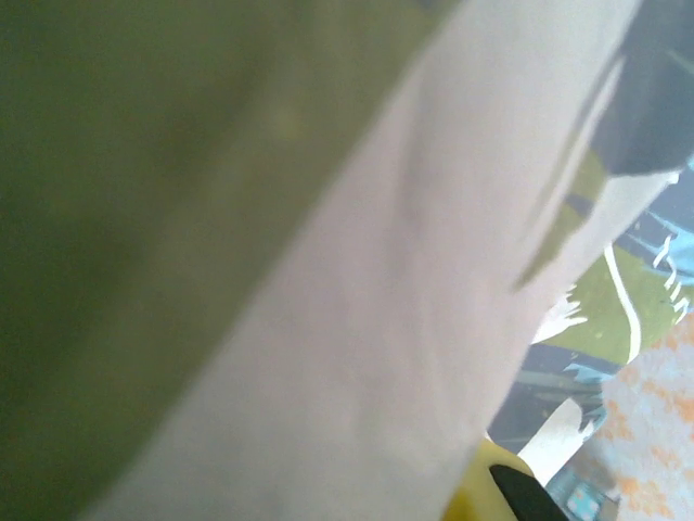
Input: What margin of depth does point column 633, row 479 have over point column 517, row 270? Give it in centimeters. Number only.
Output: 32.0
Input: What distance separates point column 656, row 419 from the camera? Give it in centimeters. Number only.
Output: 38.9
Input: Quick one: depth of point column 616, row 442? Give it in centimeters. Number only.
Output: 43.4
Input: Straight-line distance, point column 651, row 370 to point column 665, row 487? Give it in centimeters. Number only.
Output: 14.0
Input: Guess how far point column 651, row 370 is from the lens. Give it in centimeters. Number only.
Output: 37.2
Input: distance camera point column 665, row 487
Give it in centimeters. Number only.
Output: 41.5
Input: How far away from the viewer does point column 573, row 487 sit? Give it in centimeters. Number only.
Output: 42.2
